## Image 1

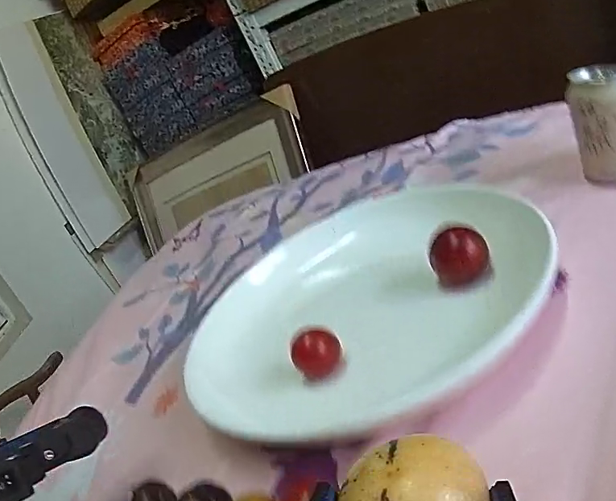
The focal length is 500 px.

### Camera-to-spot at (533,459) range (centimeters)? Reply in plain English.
Somewhere near 18.2 centimeters.

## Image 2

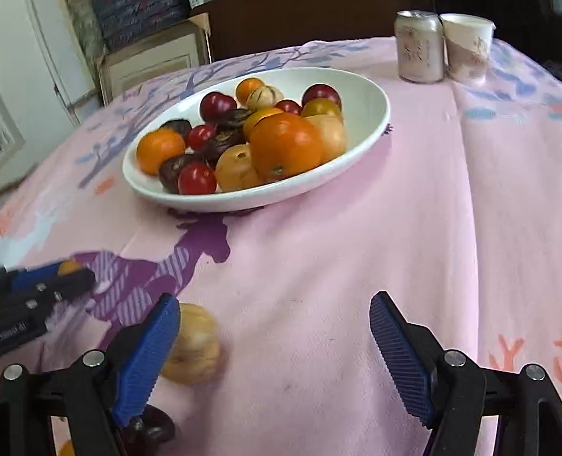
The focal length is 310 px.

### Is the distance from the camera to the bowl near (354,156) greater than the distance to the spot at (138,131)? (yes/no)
no

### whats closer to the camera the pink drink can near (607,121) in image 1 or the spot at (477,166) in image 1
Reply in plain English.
The closer one is the pink drink can near (607,121) in image 1.

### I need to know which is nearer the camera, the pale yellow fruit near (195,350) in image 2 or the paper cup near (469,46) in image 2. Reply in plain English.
The closer one is the pale yellow fruit.

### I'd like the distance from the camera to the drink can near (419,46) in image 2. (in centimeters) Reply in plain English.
Estimated at 29.7 centimeters.

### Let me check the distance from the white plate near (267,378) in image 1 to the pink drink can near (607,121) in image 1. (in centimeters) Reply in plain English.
My estimate is 31.3 centimeters.

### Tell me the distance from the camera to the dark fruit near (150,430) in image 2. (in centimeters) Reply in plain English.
Roughly 10.9 centimeters.

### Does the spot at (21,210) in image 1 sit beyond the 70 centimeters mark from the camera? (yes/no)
yes

